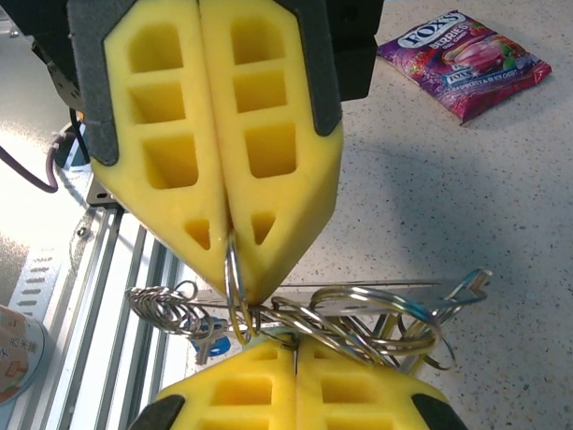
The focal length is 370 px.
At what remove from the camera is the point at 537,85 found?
415mm

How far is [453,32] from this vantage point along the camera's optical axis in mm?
433

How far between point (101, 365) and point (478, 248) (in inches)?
13.12

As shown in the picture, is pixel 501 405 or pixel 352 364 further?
pixel 501 405

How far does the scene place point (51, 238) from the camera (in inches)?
14.47

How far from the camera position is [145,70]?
3.07 inches

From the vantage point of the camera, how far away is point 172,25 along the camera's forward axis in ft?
0.247

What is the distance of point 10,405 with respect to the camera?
0.287 m

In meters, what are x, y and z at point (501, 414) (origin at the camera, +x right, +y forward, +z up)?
(0.151, 0.250, -0.140)

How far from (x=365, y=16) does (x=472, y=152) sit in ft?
1.016

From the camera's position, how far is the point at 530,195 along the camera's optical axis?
34.0 centimetres

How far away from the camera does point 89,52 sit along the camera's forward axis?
75 mm

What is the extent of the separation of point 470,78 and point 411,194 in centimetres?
15.4

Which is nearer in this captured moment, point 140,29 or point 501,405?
point 140,29

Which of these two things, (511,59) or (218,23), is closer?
(218,23)

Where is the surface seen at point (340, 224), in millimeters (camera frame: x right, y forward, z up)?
(51, 344, -9)

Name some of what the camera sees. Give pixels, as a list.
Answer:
- keys [415, 343]

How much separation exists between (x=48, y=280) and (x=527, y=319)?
41.8 cm
